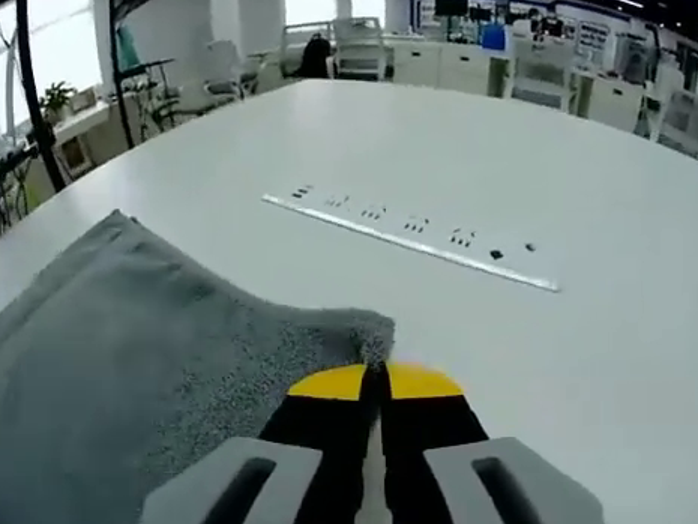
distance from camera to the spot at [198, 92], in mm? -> 2505 mm
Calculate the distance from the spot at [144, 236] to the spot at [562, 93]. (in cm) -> 244.0 cm
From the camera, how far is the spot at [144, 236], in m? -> 0.257 m
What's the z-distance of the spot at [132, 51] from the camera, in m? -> 1.085 m
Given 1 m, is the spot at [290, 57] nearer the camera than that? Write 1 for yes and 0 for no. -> 0
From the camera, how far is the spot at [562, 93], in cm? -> 161.5 cm
